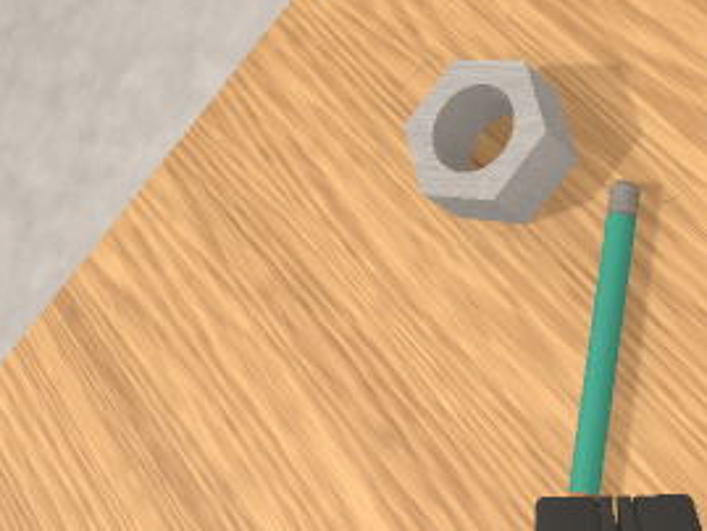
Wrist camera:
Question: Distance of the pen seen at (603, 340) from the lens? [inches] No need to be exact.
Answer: Roughly 10 in.

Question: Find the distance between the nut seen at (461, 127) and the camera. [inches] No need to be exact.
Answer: I'd estimate 12 in.

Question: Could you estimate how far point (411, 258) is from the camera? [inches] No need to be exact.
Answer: Roughly 12 in from the viewpoint.

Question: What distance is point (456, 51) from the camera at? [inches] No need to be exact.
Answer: 12 in or so.

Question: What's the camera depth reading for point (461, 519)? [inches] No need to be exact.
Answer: Close to 11 in.

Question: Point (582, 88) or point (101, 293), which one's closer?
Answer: Looks like point (582, 88).

